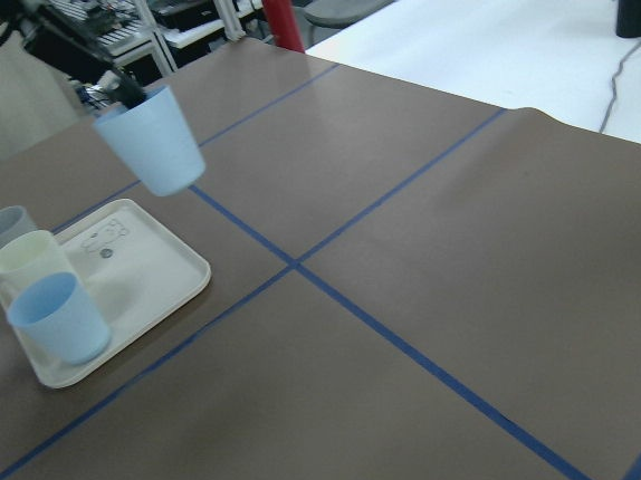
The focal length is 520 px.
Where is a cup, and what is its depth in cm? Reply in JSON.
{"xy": [58, 324], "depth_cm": 52.3}
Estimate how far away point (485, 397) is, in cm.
43.8
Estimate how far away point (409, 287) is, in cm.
55.0
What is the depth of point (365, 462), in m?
0.42
